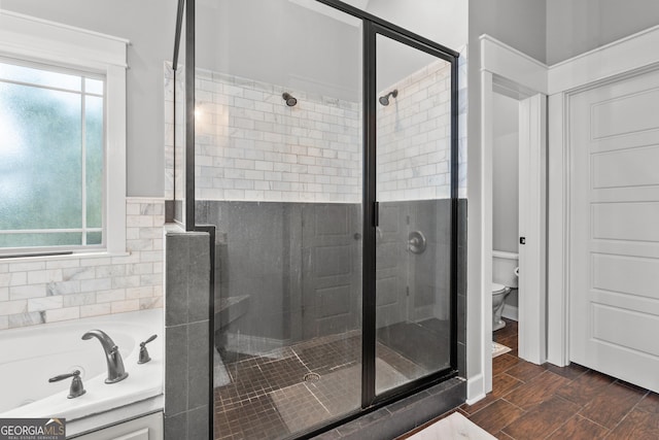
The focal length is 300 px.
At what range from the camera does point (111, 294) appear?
2.00 m

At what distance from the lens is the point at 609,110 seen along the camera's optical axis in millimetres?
2166

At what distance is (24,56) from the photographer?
182 cm

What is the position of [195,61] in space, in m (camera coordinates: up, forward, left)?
(0.71, 1.33, 0.60)

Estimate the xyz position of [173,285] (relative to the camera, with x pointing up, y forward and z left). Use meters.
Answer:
(-0.25, 1.11, 0.58)

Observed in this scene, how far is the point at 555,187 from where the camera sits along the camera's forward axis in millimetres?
2367

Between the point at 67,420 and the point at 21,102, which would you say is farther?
the point at 21,102

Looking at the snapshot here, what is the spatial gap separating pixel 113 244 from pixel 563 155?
3.40 metres

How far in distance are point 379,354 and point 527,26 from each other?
2677mm

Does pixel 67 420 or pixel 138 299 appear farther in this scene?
pixel 138 299

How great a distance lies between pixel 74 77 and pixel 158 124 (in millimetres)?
577

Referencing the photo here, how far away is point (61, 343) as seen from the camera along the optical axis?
176 centimetres

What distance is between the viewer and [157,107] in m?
2.14

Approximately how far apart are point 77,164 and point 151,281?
94 cm

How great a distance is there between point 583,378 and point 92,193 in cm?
377

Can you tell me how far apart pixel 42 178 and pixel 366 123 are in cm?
211

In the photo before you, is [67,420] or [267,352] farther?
[267,352]

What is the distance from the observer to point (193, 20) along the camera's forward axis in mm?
1276

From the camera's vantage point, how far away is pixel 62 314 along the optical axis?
1.87 m

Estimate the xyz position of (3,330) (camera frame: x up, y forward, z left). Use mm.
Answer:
(-645, 1740, 1908)

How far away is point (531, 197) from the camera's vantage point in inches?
95.3
